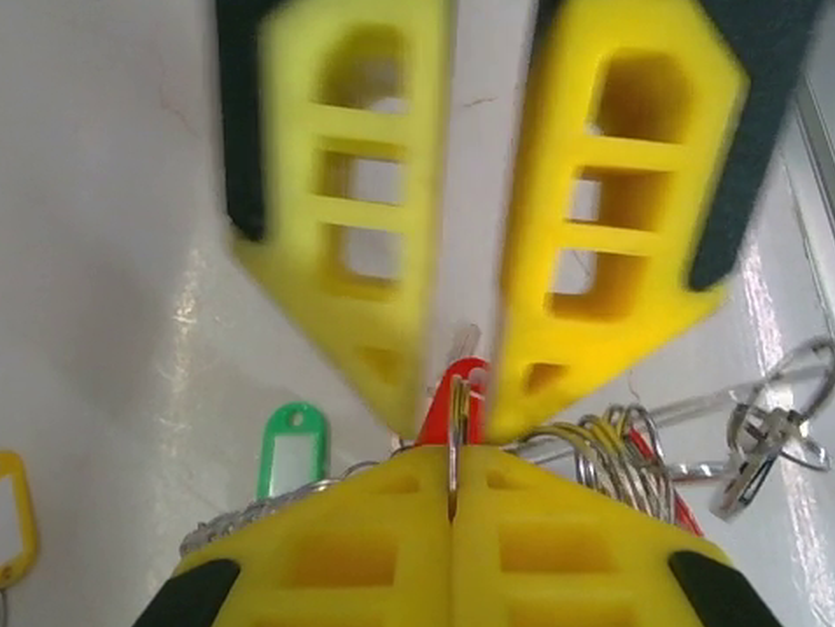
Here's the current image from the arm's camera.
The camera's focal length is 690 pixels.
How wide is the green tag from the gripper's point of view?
2.5 cm.
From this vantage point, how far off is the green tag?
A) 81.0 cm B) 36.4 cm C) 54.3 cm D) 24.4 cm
D)
